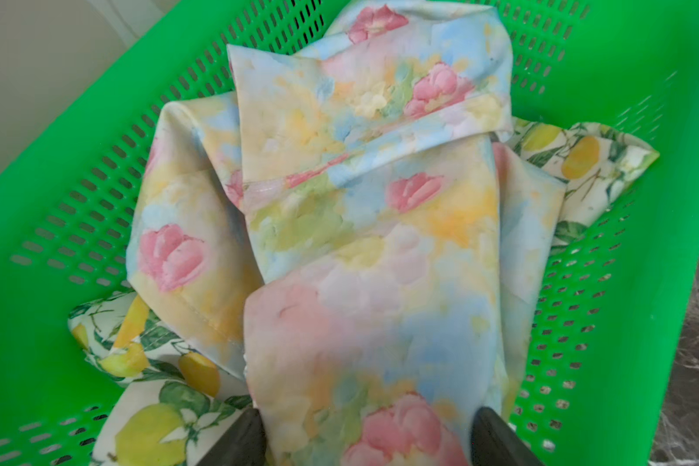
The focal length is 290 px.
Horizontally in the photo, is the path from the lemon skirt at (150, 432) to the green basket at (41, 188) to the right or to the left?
Left
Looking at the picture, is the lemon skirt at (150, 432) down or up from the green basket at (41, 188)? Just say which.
Down
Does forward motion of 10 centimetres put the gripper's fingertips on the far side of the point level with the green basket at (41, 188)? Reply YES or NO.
YES
